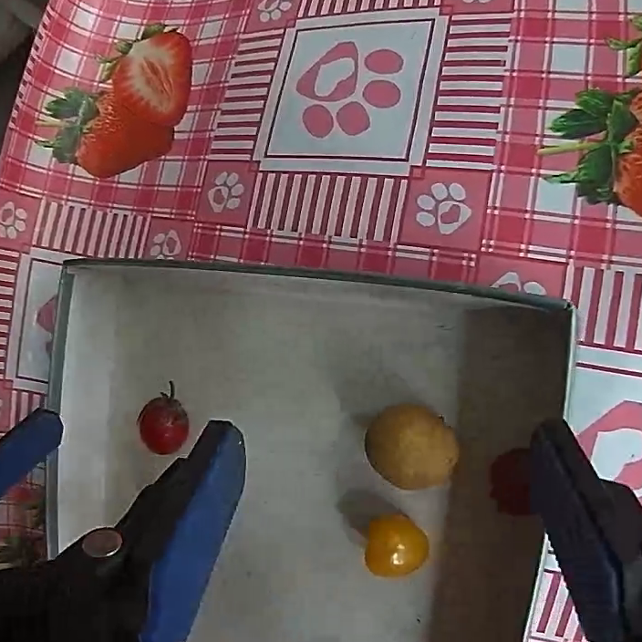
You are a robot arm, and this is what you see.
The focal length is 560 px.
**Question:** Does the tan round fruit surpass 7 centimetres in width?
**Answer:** No.

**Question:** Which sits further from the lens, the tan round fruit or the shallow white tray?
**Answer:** The shallow white tray.

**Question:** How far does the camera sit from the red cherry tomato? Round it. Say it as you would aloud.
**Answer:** Twenty centimetres.

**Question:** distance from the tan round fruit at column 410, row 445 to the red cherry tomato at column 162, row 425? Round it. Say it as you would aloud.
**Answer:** Ten centimetres.

